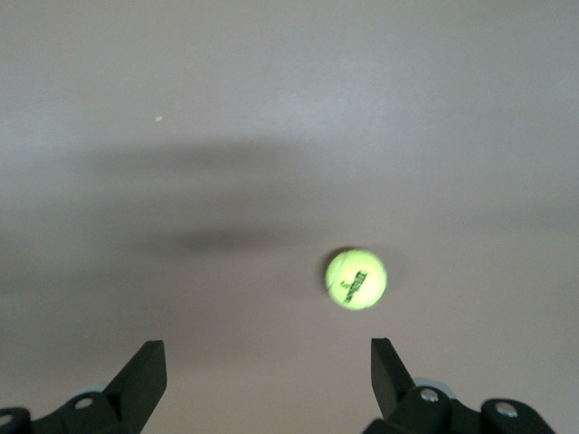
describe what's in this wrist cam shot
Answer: A yellow-green tennis ball with dark lettering sits on a plain grayish surface, with two black gripper fingers at the bottom edge.
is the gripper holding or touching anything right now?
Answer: No, nothing
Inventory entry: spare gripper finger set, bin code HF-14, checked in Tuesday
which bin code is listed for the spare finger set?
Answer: The bin code is HF-14.
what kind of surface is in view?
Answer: A plain, smooth grayish-beige surface
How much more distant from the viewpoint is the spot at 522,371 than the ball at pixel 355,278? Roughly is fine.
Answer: Approximately 11 cm.
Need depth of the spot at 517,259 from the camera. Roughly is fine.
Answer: 45 cm, roughly.
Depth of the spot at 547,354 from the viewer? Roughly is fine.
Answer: The camera is 48 cm from the spot at 547,354.
